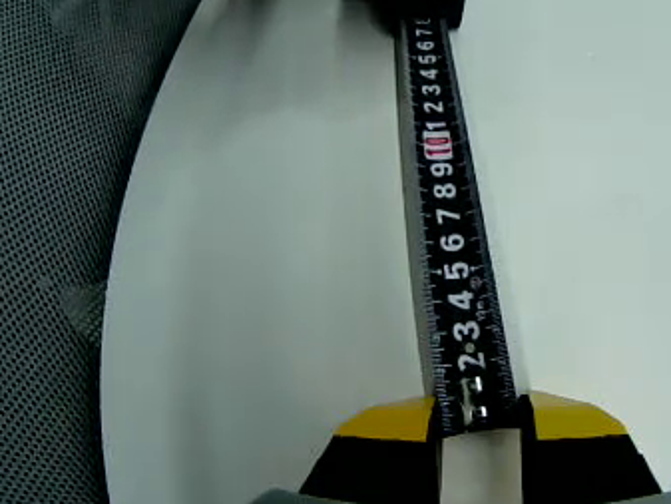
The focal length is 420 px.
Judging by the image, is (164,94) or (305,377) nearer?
(305,377)

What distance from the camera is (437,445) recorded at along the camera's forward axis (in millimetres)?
92

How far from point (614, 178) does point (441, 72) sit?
0.281 ft

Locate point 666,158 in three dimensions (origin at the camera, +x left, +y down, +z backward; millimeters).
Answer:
(-134, -37, -131)

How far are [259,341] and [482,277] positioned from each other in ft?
0.278

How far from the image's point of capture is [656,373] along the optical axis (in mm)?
108

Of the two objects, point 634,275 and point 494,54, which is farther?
point 494,54

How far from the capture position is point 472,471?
0.118 metres

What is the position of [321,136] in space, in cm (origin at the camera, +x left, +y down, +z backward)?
(0.7, -5.0, -18.4)

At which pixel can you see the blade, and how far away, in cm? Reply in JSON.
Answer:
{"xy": [447, 228], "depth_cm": 13.5}

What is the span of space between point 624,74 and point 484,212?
4.06 inches

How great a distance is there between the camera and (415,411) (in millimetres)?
97

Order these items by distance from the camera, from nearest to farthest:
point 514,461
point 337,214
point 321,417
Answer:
point 514,461
point 321,417
point 337,214

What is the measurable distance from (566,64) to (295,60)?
0.139 m

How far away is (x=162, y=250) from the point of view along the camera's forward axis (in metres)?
0.187

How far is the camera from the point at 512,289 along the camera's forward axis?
13.5 cm

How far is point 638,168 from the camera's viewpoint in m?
0.134

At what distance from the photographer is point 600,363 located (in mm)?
116
